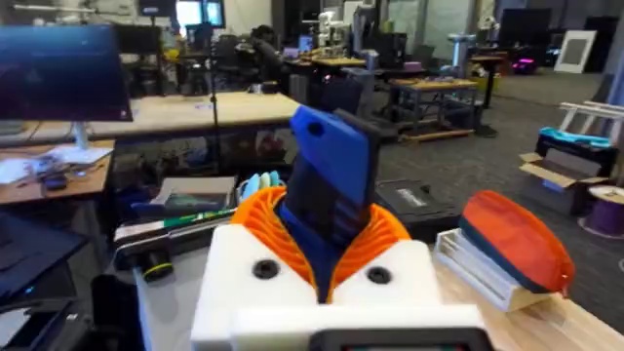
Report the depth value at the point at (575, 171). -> 283.0 cm.
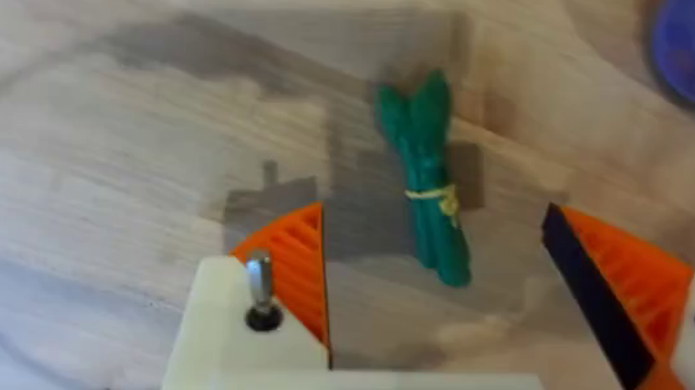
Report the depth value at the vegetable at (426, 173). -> 22.3 cm.
